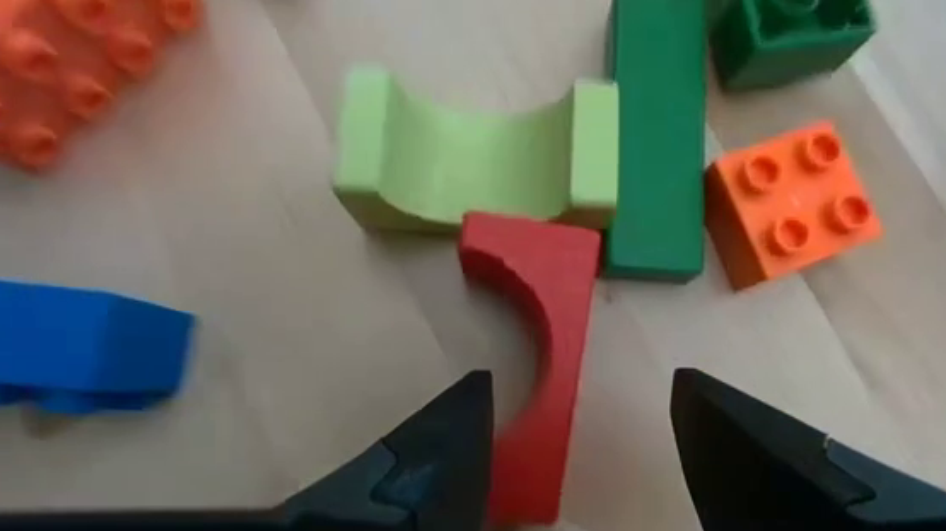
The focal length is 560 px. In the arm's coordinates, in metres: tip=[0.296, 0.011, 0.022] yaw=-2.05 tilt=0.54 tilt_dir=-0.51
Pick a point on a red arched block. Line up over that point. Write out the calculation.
Red arched block: pixel (540, 385)
Where the gripper would land: (585, 403)
Error right in the image ≈ -0.009 m
Error up in the image ≈ 0.004 m
Image right, in the arm's axes = (cos(yaw), sin(yaw)) = (cos(-2.05), sin(-2.05)) = (-0.461, -0.887)
Image up, in the arm's axes = (-sin(yaw), cos(yaw)) = (0.887, -0.461)
Move = error right × image right + error up × image up = -0.009 × (-0.461, -0.887) + 0.004 × (0.887, -0.461) = (0.008, 0.006) m
New position = tip + move = (0.296, 0.011) + (0.008, 0.006) = (0.304, 0.017) m
Length of the move = √(0.008² + 0.006²) = 0.010 m
Lined up before moving (within 0.02 m)? 0.010 < 0.02, so yes
